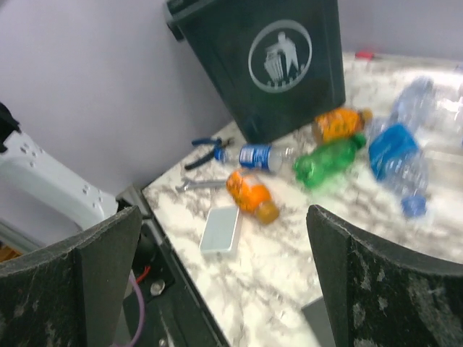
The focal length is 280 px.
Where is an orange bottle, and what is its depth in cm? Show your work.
Pixel: (251, 195)
Edge pixels: (230, 175), (275, 219)
Span in the image = sqrt((275 - 230)**2 + (219 - 175)**2) = 63 px
Physical span ~ 12.3 cm
Distance from the camera = focal length * physical span / span in the image = 280 * 12.3 / 63 = 54.7 cm
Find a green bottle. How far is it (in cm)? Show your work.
Pixel: (333, 157)
Edge pixels: (323, 145), (337, 171)
Span in the image = sqrt((337 - 323)**2 + (171 - 145)**2) = 30 px
Physical span ~ 5.6 cm
Distance from the camera = focal length * physical span / span in the image = 280 * 5.6 / 30 = 52.3 cm
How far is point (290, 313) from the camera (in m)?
0.41
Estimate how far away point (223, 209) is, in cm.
57.8
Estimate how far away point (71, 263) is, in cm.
8.7
